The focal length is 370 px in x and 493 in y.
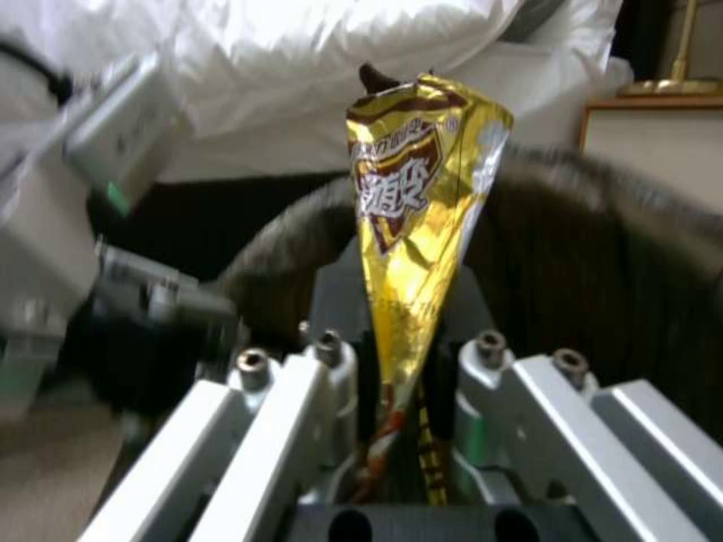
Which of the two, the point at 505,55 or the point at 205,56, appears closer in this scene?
the point at 205,56

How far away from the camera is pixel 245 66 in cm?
49.7

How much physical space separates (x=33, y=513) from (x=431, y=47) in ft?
2.446

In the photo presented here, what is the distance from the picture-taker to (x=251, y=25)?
0.493 m

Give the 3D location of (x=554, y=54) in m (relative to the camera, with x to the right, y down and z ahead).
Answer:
(0.437, -0.369, 0.831)

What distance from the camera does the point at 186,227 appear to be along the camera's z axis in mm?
576

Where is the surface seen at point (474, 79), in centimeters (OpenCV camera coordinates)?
(22.0, -28.3, 72.3)

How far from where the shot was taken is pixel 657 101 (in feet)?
2.347

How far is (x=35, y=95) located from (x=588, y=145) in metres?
0.996

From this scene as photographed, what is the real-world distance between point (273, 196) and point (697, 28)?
105.8 centimetres

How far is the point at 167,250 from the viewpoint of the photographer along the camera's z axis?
0.569 m

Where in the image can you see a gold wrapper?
[415, 226]

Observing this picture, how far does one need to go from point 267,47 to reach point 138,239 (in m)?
0.289

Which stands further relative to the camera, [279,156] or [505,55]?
[505,55]

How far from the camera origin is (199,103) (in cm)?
49.0

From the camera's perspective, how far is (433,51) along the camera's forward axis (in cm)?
64.6

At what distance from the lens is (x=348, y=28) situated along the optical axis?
21.99 inches

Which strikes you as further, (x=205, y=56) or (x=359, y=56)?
(x=359, y=56)
